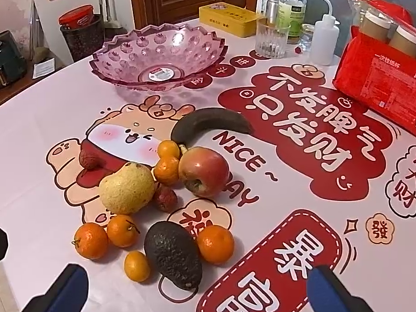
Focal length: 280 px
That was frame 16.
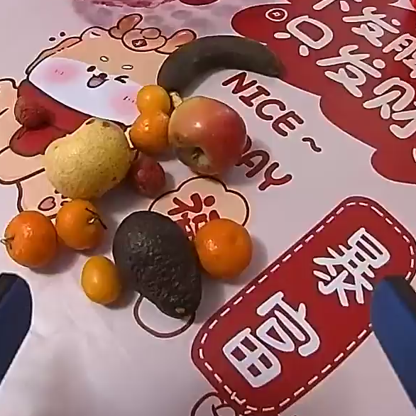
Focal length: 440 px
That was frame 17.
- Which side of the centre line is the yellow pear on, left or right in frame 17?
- left
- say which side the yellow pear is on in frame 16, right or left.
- left
